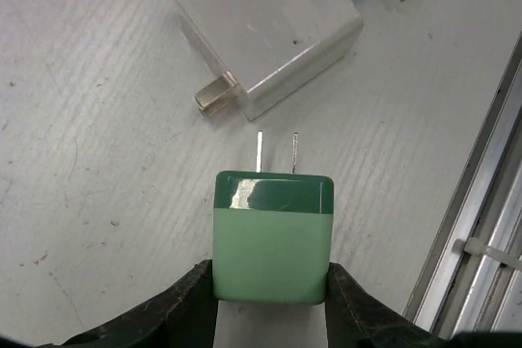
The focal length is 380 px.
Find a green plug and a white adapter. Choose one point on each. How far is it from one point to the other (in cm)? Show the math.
Green plug: pixel (271, 240), depth ~ 13.0 cm
White adapter: pixel (274, 38), depth ~ 14.2 cm
Gap in the image plane ~ 7.6 cm
Depth gap = 14.2 - 13.0 = 1.2 cm
Distance = sqrt(gap in the image plane**2 + depth gap**2) = sqrt(7.6**2 + 1.2**2) = 7.7 cm
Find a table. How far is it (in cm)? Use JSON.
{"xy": [81, 139], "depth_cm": 16.1}
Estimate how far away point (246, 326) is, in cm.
16.7
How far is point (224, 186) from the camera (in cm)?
12.9
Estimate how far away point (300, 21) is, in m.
0.14
